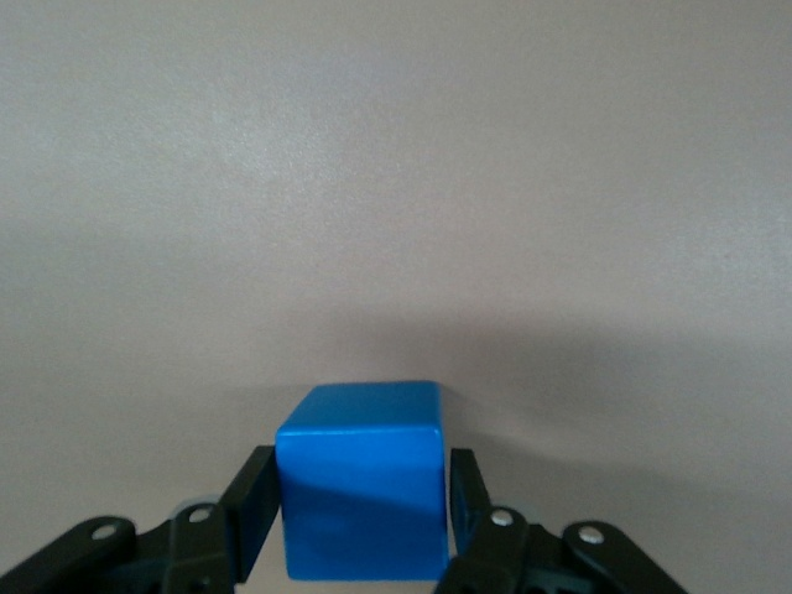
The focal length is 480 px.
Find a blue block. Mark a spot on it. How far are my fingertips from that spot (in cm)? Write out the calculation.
Where the fingertips would meet: at (367, 473), depth ~ 16.4 cm
Blue block: at (361, 483), depth ~ 13.9 cm
Forward = object depth - fingertip depth = 13.9 - 16.4 = -2.5 cm
Right of the fingertips ~ 0.0 cm
Down from the fingertips ~ -0.6 cm
Straight-line distance = sqrt(forward**2 + right**2 + down**2) = sqrt((-2.5)**2 + 0.0**2 + (-0.6)**2) = 2.6 cm
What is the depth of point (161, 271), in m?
0.189
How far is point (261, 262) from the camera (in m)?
0.187
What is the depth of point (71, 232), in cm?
19.0
